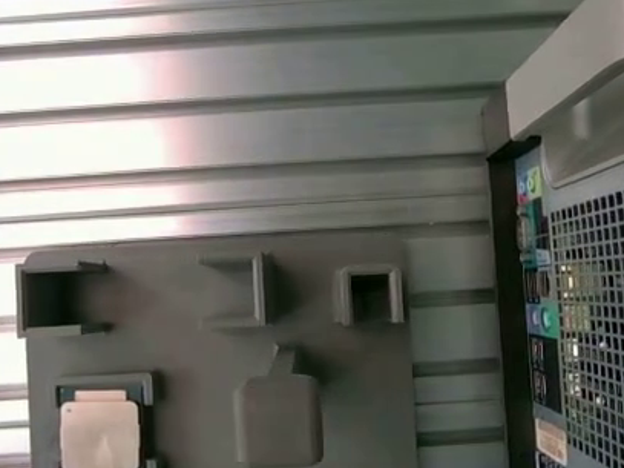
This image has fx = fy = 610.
Tell me if the spot at (522,234) is beyond 10cm from the camera. True or false?
True.
How far does the camera sit from the spot at (269,40)? Measure in centimetres. Round it. Just the number.
36
Of the two, the spot at (534,243) and the spot at (503,57), which is closest to the camera?
spot at (534,243)
the camera and the fixture @ (379,358) less than 76cm apart? True or false?
True.
Is the spot at (157,312) more than 70cm from where the picture was taken? True or false?
False.
